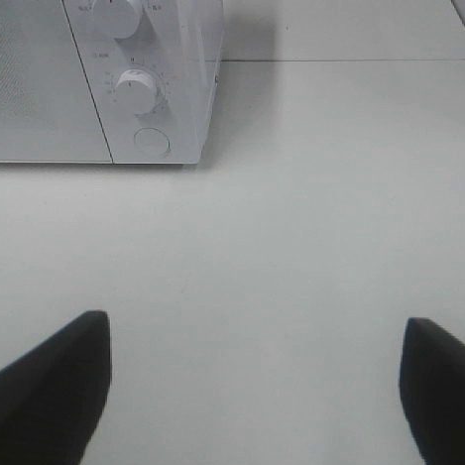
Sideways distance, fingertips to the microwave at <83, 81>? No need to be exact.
16 cm to the left, more or less.

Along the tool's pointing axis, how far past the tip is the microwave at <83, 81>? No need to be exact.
About 38 cm along the axis.

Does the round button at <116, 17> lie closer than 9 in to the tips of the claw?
no

